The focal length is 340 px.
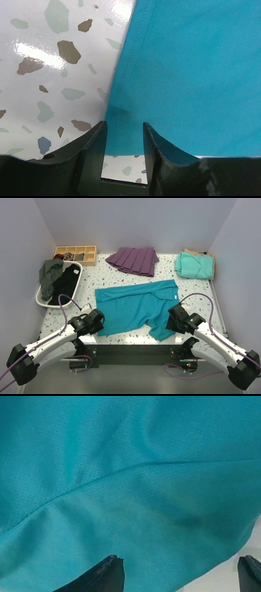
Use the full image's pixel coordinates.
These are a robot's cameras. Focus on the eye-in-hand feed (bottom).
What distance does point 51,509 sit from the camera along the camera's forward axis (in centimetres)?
18.7

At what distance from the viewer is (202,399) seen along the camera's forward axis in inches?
6.02

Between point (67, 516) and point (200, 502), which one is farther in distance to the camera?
point (67, 516)

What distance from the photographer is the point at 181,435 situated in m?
0.159

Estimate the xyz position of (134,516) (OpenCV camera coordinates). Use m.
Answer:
(0.003, 0.012, 0.180)

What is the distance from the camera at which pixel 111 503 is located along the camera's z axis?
0.591 feet

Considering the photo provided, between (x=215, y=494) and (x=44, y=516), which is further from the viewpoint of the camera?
(x=44, y=516)

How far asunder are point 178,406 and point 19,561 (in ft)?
0.407

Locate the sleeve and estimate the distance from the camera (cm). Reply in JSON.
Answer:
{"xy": [158, 508], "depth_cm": 17.4}

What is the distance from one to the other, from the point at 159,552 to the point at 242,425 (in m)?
0.078

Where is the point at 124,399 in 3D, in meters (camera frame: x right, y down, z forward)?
(-0.002, -0.043, 0.164)

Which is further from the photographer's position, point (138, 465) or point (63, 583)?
point (63, 583)

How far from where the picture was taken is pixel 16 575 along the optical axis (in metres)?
0.211

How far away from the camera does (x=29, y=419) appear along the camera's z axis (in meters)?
0.178

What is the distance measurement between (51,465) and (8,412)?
3.1cm

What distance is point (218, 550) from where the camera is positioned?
0.171 metres

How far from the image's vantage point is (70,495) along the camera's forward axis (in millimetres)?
184
